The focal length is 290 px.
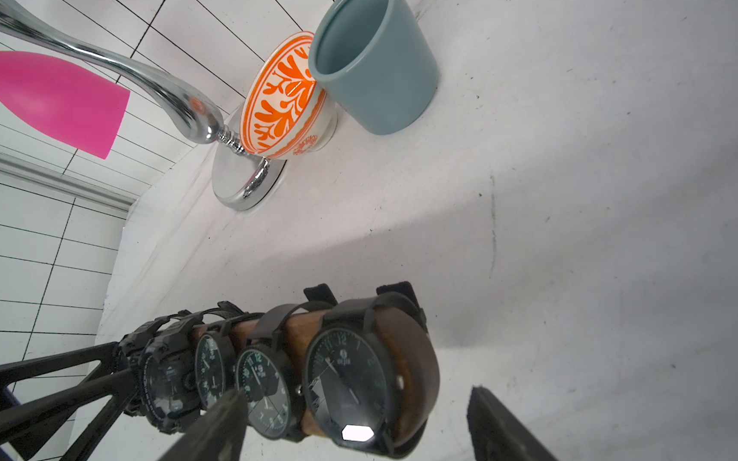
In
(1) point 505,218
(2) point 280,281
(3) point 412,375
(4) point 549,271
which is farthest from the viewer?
(2) point 280,281

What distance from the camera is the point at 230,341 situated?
0.149 metres

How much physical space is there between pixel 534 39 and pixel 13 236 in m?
0.950

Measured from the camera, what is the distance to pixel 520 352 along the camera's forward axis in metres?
0.153

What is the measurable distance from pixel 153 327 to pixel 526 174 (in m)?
0.282

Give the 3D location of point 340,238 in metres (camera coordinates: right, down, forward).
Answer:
(-0.026, 0.007, 0.251)

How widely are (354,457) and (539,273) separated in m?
0.159

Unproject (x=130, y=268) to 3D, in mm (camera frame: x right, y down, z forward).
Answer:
(-496, 74, 571)

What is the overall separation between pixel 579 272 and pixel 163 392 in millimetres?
243

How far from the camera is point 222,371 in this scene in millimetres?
145

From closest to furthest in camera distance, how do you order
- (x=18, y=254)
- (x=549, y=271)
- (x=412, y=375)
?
(x=412, y=375) → (x=549, y=271) → (x=18, y=254)

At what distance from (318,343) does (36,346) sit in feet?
2.720

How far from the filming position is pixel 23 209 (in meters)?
0.597

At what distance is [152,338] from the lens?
0.191 meters

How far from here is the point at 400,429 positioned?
9.4 centimetres

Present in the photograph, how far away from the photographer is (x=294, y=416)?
11.8cm

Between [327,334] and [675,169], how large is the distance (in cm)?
17.3

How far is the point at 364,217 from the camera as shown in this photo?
24.3 cm

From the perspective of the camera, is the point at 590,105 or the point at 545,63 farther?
the point at 545,63

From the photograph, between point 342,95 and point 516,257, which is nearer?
point 516,257

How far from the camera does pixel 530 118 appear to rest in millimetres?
187

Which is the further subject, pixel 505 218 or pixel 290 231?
pixel 290 231

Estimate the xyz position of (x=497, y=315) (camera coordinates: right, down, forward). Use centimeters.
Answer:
(7.1, 4.5, 16.4)
